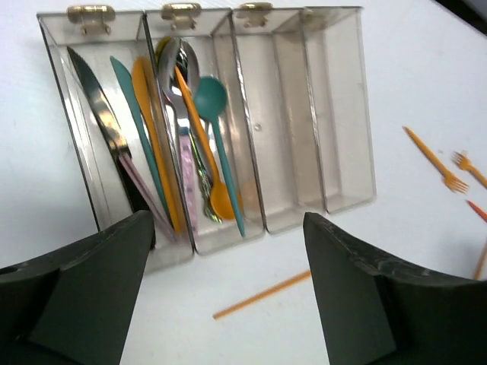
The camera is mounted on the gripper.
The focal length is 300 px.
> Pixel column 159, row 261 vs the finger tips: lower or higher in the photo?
Lower.
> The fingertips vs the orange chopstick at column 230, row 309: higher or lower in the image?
Higher.
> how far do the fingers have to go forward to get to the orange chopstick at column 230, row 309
36 mm.
